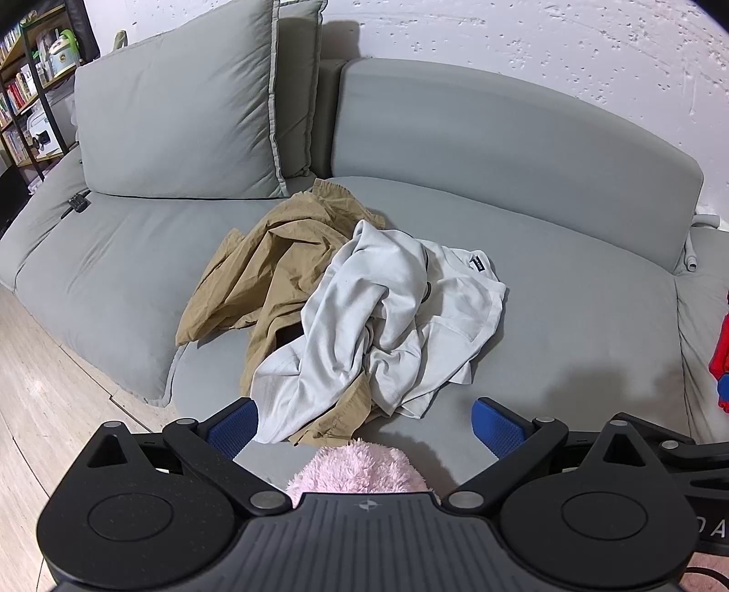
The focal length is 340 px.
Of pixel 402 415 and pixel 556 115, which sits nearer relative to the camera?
pixel 402 415

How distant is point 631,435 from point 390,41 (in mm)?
861

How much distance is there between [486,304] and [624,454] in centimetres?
39.3

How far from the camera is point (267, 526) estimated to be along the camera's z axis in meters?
0.05

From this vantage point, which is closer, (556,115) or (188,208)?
(556,115)

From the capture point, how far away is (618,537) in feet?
0.13

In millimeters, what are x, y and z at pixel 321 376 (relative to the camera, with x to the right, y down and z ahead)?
(-46, 53, 320)

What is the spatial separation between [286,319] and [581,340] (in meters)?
0.42

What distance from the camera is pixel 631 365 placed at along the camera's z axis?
404 mm

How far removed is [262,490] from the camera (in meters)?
0.06

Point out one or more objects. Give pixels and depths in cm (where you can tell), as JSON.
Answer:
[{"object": "sofa", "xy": [570, 292], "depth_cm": 49.6}, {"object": "bookshelf", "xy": [28, 87]}]

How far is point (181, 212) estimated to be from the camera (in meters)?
0.67

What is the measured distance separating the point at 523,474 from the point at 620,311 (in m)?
0.56

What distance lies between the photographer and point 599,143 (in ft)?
1.61

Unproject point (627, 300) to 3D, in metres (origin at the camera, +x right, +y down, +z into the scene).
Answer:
(0.462, -0.036, 0.477)

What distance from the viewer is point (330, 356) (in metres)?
0.33

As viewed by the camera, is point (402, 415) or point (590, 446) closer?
point (590, 446)

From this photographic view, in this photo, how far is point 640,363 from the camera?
1.321 feet
